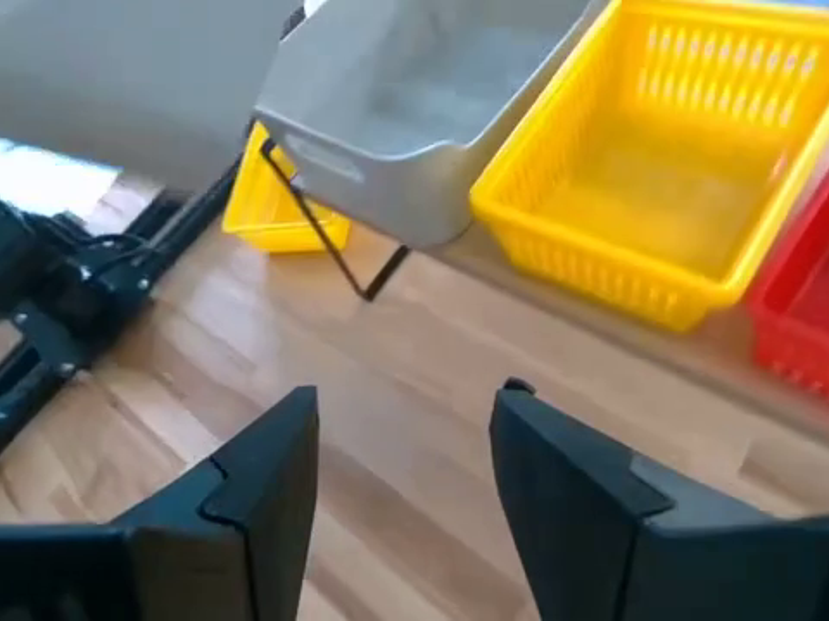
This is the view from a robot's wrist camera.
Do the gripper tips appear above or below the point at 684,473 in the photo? above
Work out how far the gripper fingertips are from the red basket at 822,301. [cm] about 25.7 centimeters
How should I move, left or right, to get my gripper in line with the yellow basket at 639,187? right
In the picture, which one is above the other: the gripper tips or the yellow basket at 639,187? the yellow basket at 639,187
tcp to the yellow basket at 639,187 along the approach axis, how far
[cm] about 21.3 centimeters
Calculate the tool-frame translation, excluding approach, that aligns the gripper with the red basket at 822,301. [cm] right 20.7 centimeters / down 3.0 centimeters
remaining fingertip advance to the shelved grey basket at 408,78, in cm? about 36.0 centimeters
